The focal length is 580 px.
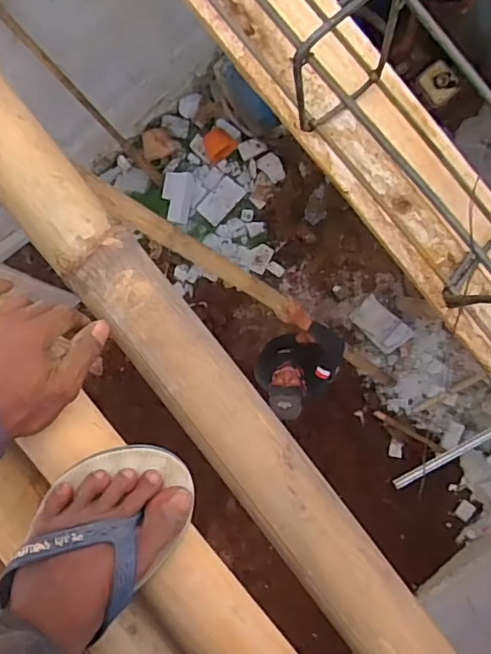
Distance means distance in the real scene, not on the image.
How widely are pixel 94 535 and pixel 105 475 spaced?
1.70 inches

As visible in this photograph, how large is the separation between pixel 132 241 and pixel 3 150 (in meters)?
0.152

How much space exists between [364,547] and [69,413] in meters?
0.344

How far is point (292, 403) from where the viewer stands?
281.1cm

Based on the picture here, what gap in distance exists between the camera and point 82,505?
1.388 feet

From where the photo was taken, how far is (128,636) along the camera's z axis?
1.538 ft

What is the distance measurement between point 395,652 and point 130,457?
36.1 centimetres

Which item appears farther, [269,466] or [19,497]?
[269,466]

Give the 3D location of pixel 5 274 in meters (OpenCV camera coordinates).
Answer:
(-0.549, -0.120, 1.312)

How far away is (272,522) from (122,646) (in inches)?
7.25

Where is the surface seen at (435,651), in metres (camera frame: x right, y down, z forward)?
(0.196, 0.335, 0.587)

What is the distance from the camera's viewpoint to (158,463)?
1.421 ft

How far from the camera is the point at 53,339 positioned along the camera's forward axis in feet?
1.393

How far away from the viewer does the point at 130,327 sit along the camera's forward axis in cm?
58.1

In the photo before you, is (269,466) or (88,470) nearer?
(88,470)

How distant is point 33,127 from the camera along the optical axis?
1.940 feet

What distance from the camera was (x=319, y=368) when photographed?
2945 millimetres

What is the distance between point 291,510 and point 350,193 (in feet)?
1.073

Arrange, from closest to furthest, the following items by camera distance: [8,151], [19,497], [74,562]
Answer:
[74,562]
[19,497]
[8,151]

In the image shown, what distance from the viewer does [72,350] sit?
0.431 meters

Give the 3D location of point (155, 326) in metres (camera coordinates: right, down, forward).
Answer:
(-0.091, 0.000, 0.579)

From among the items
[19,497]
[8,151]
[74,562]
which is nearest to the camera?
[74,562]

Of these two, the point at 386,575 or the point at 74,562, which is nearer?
the point at 74,562
